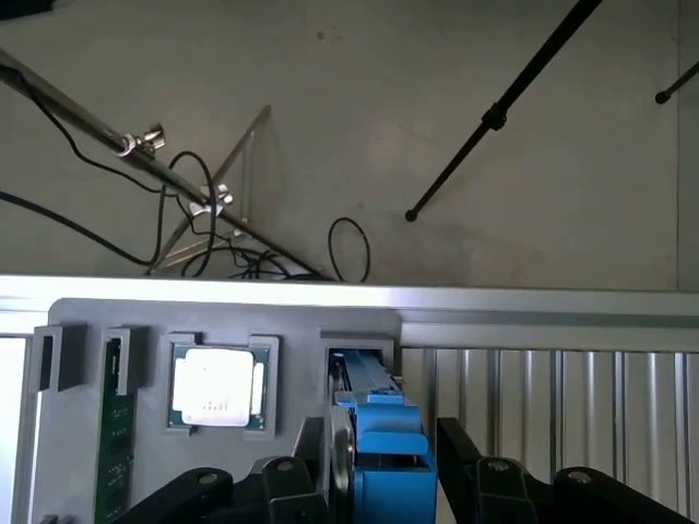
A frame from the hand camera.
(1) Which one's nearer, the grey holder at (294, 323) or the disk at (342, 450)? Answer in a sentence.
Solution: I'd say the disk.
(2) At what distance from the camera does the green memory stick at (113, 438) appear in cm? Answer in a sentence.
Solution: I'd estimate 22.9 centimeters.
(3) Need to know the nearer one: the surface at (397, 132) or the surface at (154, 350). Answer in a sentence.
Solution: The surface at (154, 350) is closer to the camera.
